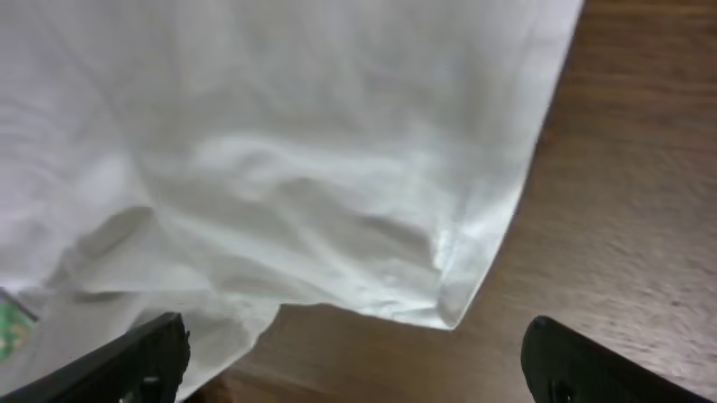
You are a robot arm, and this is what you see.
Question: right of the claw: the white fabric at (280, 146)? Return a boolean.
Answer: False

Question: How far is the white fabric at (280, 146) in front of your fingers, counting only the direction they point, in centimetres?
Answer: 7 cm

